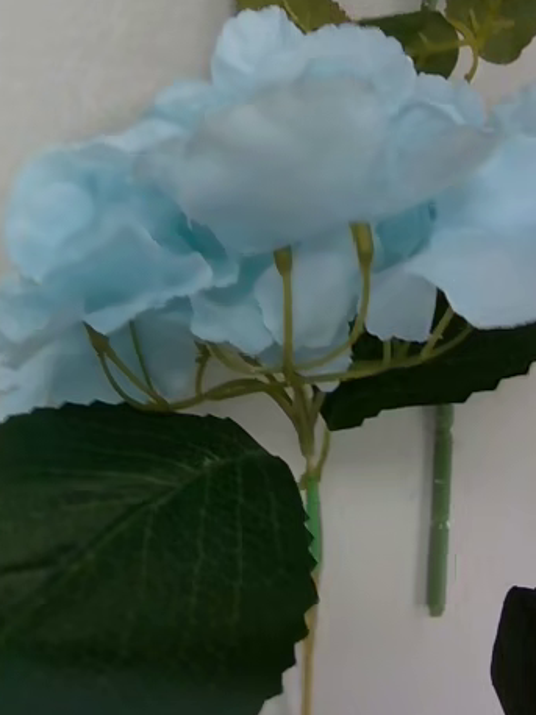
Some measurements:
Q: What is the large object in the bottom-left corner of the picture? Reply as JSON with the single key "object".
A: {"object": "leaf"}
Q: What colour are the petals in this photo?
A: Pale blue
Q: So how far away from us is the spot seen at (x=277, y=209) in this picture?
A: About 11.1 cm
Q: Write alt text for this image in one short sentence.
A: An artificial flower with pale blue petals and dark green leaves lies on a pale surface.
